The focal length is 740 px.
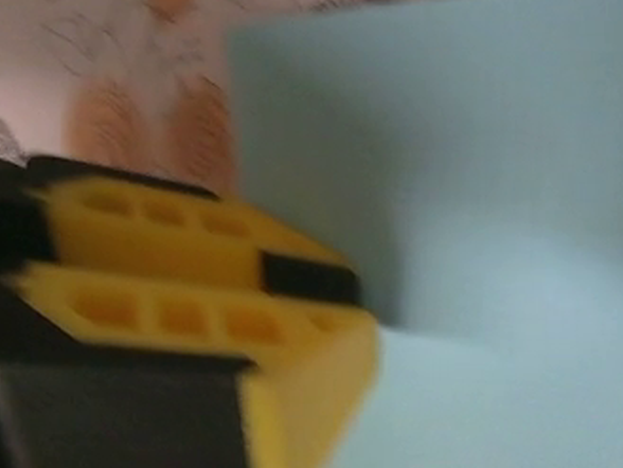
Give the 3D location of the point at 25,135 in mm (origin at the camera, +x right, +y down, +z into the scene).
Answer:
(-88, -31, 240)

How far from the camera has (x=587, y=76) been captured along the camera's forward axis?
4.60 inches

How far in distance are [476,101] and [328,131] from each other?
1.43 inches

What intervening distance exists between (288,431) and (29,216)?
6.0 cm

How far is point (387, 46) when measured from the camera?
143 mm

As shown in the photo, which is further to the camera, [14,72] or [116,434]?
[14,72]

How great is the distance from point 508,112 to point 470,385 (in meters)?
0.054

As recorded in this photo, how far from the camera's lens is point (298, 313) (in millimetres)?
131

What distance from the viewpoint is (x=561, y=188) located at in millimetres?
123

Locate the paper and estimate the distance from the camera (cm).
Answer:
(548, 196), 12.5 cm

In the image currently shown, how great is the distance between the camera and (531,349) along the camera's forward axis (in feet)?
0.436

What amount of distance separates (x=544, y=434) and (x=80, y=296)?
0.085 m

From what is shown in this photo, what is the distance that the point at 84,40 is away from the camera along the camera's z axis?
0.210 m

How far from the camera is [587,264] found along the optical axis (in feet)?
0.402

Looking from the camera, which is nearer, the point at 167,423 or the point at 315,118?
the point at 167,423

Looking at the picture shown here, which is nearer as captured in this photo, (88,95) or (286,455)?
(286,455)

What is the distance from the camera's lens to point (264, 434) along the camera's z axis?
0.116m

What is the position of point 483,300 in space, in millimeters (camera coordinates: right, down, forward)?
(33, 13, 138)
